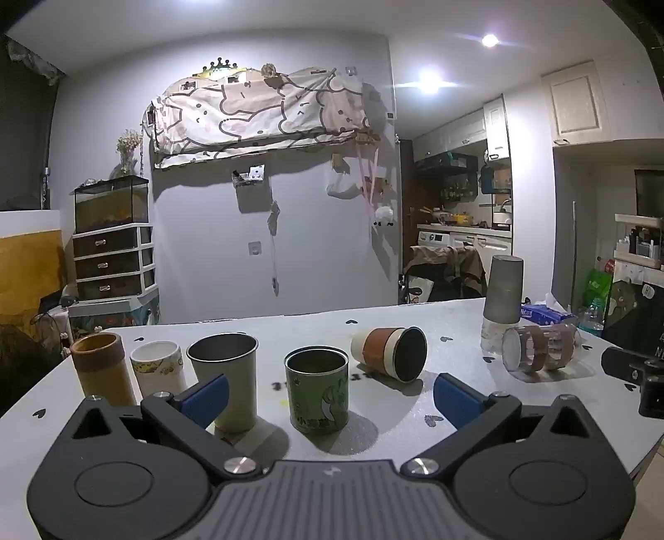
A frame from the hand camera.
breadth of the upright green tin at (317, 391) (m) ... 0.068
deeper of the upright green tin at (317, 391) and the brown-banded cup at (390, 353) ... brown-banded cup
